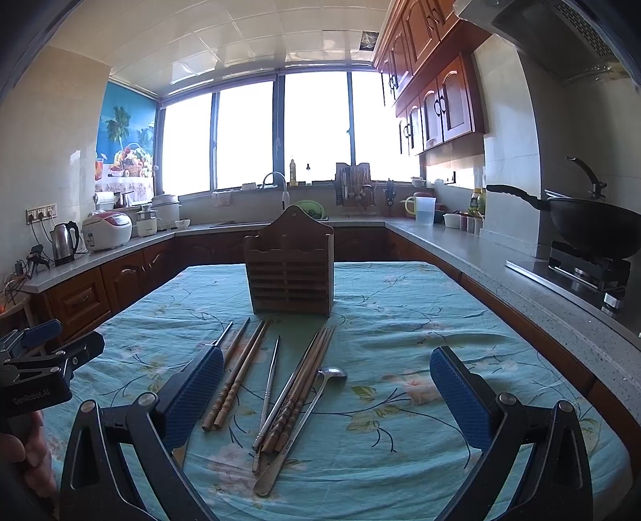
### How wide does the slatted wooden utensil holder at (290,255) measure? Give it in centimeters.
Approx. 15.2 cm.

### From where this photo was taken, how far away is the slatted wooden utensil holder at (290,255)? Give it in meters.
Approx. 0.396 m.

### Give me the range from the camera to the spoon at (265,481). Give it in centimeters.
Approx. 13.7 cm.

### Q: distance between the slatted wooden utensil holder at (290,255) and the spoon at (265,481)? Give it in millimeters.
Approx. 322 mm.

